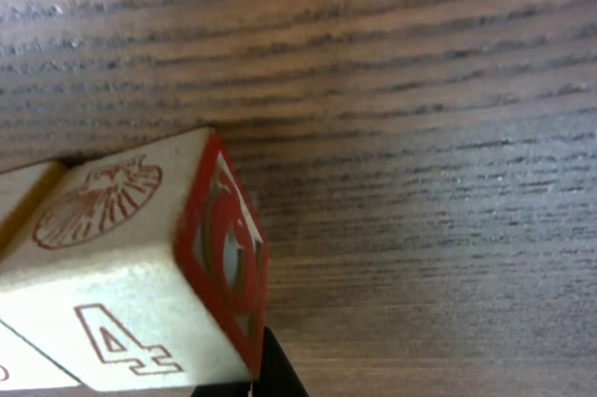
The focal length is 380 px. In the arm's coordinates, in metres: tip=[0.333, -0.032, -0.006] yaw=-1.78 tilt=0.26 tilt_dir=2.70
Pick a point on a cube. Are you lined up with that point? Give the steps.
Cube: pixel (124, 283)
Spot straight below the gripper: (251, 324)
Gap right in the image ≈ -0.013 m
Gap up in the image ≈ 0.051 m
Image right, in the arm's axes = (cos(yaw), sin(yaw)) = (cos(-1.78), sin(-1.78)) = (-0.208, -0.978)
Image up, in the arm's axes = (-sin(yaw), cos(yaw)) = (0.978, -0.208)
Move = gap right × image right + gap up × image up = -0.013 × (-0.208, -0.978) + 0.051 × (0.978, -0.208) = (0.053, 0.002) m
Goal = tip + move = (0.333, -0.032) + (0.053, 0.002) = (0.386, -0.030) m
Distance to move = √(0.053² + 0.002²) = 0.053 m
Lined up (within 0.02 m)? 0.053 ≥ 0.02, so no
